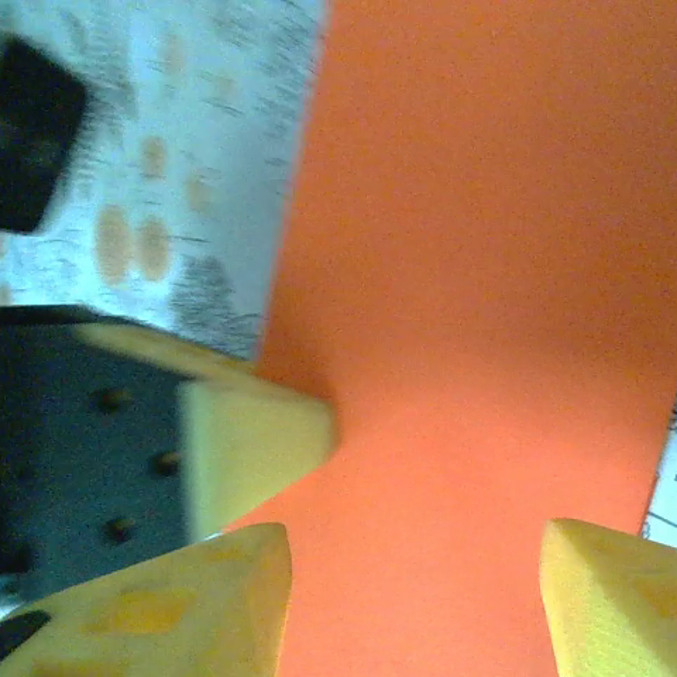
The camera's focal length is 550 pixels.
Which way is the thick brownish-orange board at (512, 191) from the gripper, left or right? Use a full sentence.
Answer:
In the photo, the thick brownish-orange board is found to the right of the gripper.
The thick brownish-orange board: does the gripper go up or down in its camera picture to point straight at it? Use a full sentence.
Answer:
To face the thick brownish-orange board head-on, the arm should shift in its camera frame up.
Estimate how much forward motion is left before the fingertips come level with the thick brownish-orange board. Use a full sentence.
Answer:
The axial distance from the jaws to the thick brownish-orange board is 2.5 inches.
